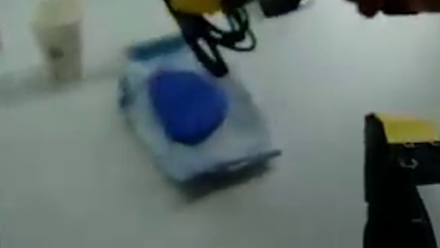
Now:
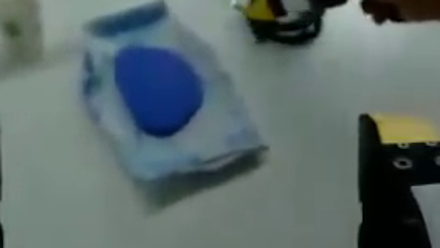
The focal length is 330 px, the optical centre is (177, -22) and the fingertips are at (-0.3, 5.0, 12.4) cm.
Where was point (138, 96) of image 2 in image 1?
[170, 111]
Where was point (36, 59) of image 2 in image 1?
[75, 79]
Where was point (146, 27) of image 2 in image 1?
[176, 52]
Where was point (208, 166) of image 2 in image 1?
[229, 169]
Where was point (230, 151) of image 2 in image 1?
[248, 155]
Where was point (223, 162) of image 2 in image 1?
[241, 165]
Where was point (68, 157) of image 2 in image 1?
[107, 162]
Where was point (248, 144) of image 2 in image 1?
[263, 149]
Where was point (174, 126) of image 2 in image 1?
[201, 135]
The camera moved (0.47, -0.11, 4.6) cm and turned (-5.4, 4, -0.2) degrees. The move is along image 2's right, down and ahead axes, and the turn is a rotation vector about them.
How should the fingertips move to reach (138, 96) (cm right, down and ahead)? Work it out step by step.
Same point in image 1: (170, 111)
Lens distortion: too large to triangulate
Estimated depth ≈ 27.7 cm
Right of the camera ≈ -3.4 cm
Down from the camera ≈ 10.5 cm
From the fingertips = (right, down, depth) - fingertips = (-3.4, 10.5, 27.7) - (-0.3, 5.0, 12.4) = (-3.1, 5.5, 15.3) cm
Would closing now pinch that exact spot? no
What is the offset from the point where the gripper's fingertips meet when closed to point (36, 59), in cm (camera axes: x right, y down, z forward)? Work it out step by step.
Same point in image 1: (75, 79)
Lens distortion: too large to triangulate
Estimated depth ≈ 32.2 cm
Right of the camera ≈ -15.0 cm
Down from the camera ≈ 8.7 cm
From the fingertips = (right, down, depth) - fingertips = (-15.0, 8.7, 32.2) - (-0.3, 5.0, 12.4) = (-14.7, 3.7, 19.8) cm
Would closing now pinch that exact spot? no
